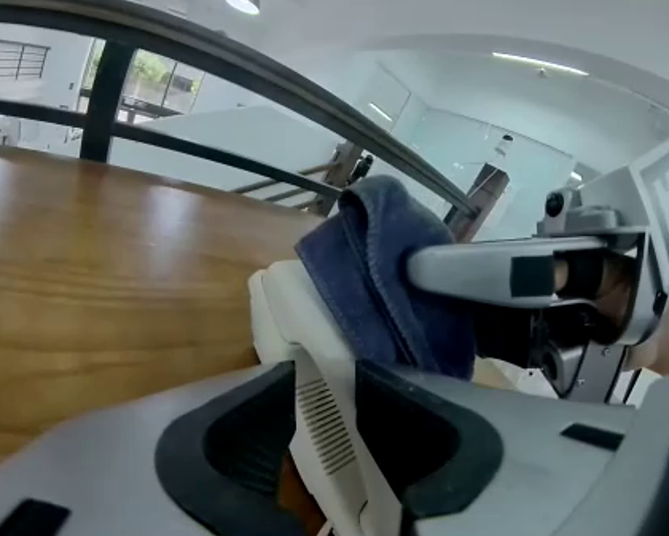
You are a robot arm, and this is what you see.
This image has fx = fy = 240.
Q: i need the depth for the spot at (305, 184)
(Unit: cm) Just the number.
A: 66.3
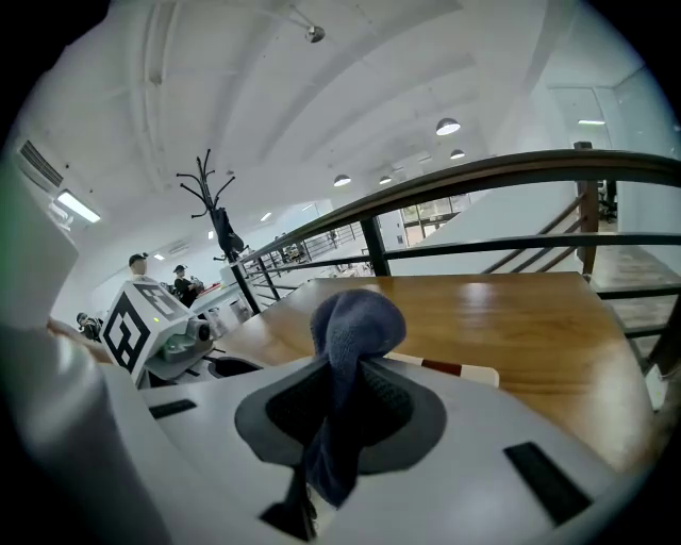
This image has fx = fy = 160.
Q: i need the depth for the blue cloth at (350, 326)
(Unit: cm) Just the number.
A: 10.1
